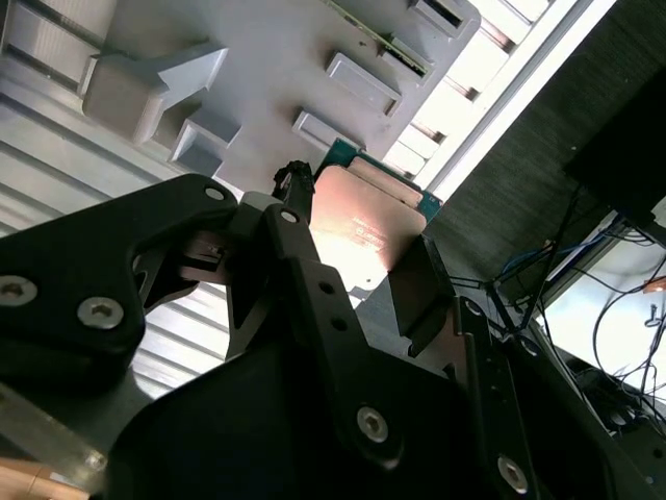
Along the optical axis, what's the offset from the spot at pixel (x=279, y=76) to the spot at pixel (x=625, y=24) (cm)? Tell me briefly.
The gap is 70.8 cm.
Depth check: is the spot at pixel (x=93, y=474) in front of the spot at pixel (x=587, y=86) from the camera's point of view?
Yep.
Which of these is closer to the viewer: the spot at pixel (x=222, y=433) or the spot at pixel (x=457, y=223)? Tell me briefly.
That would be the spot at pixel (x=222, y=433).
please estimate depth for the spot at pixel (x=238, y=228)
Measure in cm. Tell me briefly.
The camera is 10.9 cm from the spot at pixel (x=238, y=228).
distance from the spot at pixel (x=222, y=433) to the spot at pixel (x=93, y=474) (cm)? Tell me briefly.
About 2.0 cm.
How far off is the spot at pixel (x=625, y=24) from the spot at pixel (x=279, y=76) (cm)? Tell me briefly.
That's roughly 112.7 cm.
